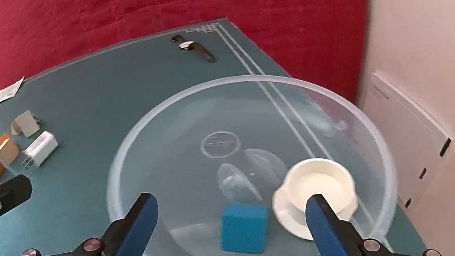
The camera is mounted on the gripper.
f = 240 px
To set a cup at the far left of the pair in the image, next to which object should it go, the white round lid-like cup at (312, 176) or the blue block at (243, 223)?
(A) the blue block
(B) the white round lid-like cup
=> (A)
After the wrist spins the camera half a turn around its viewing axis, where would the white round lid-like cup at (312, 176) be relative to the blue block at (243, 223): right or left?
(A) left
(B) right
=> (A)
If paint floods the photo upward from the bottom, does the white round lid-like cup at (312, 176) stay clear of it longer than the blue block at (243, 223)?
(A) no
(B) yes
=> (B)
